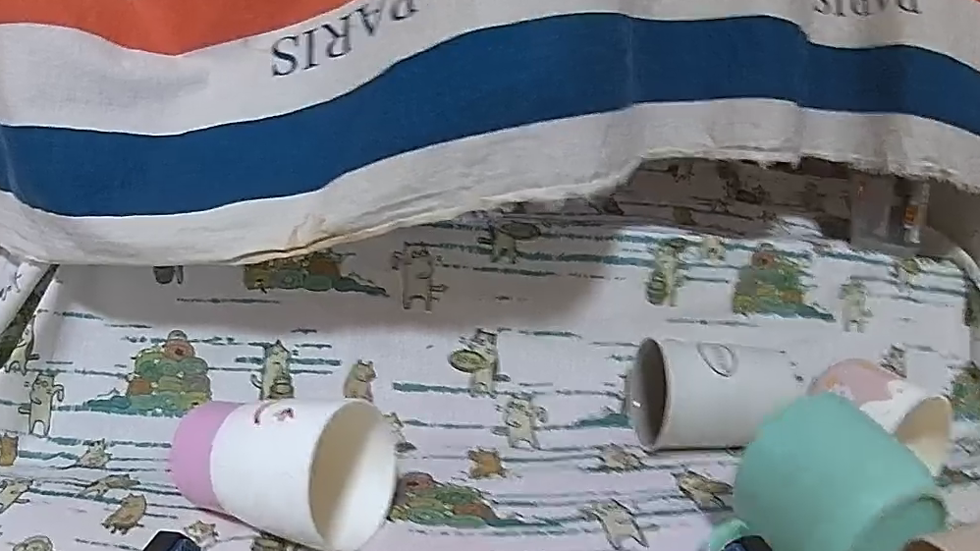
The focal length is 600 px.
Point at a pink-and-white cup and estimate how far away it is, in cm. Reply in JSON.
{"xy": [308, 470], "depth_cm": 25.8}
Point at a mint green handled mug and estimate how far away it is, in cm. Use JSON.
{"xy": [832, 493], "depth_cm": 21.9}
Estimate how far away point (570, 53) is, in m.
0.32
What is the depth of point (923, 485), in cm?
20.0
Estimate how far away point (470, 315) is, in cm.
45.9
